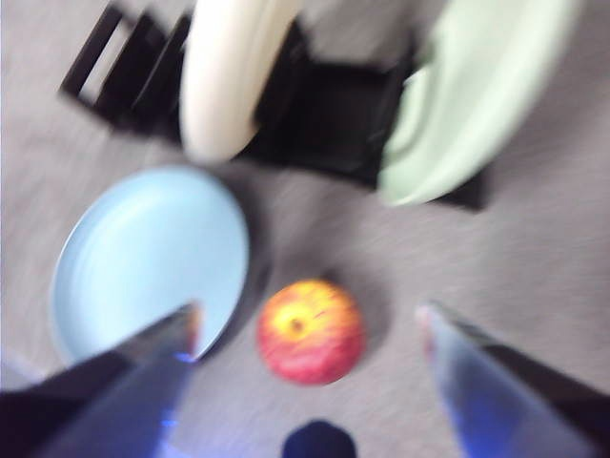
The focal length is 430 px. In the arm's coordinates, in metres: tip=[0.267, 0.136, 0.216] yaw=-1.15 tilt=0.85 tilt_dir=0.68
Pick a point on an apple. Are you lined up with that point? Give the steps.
Apple: at (310, 330)
Spot straight below the gripper: (388, 380)
Error right in the image ≈ -0.041 m
Error up in the image ≈ 0.025 m
Image right, in the arm's axes = (cos(yaw), sin(yaw)) = (cos(-1.15), sin(-1.15)) = (0.408, -0.913)
Image up, in the arm's axes = (-sin(yaw), cos(yaw)) = (0.913, 0.408)
Move = error right × image right + error up × image up = -0.041 × (0.408, -0.913) + 0.025 × (0.913, 0.408) = (0.006, 0.048) m
Target = tip + move = (0.267, 0.136) + (0.006, 0.048) = (0.273, 0.184) m
Length of the move = √(0.006² + 0.048²) = 0.048 m
Lined up (within 0.02 m)? 0.048 ≥ 0.02, so no
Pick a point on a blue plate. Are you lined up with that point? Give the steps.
Blue plate: at (148, 252)
Spot straight below the gripper: (388, 380)
Error right in the image ≈ -0.218 m
Error up in the image ≈ 0.120 m
Image right, in the arm's axes = (cos(yaw), sin(yaw)) = (cos(-1.15), sin(-1.15)) = (0.408, -0.913)
Image up, in the arm's axes = (-sin(yaw), cos(yaw)) = (0.913, 0.408)
Move = error right × image right + error up × image up = -0.218 × (0.408, -0.913) + 0.120 × (0.913, 0.408) = (0.021, 0.248) m
Target = tip + move = (0.267, 0.136) + (0.021, 0.248) = (0.288, 0.384) m
Length of the move = √(0.021² + 0.248²) = 0.249 m
Lined up (within 0.02 m)? 0.249 ≥ 0.02, so no
